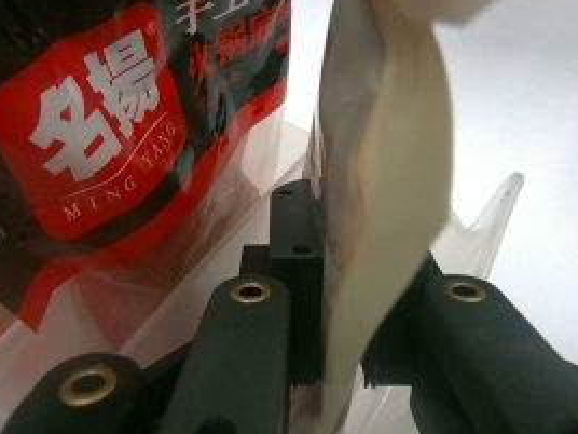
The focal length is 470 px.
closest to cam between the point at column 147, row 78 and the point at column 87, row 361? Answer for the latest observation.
point at column 87, row 361
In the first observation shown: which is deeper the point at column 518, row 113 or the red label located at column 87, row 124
point at column 518, row 113
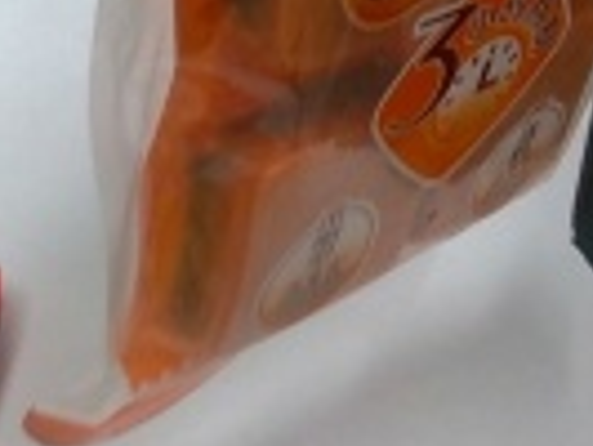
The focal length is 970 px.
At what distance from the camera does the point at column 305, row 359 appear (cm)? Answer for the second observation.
29.9
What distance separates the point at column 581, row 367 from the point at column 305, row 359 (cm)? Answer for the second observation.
9.1
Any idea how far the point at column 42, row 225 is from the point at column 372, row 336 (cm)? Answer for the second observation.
11.0
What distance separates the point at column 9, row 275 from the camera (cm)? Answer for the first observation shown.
8.5
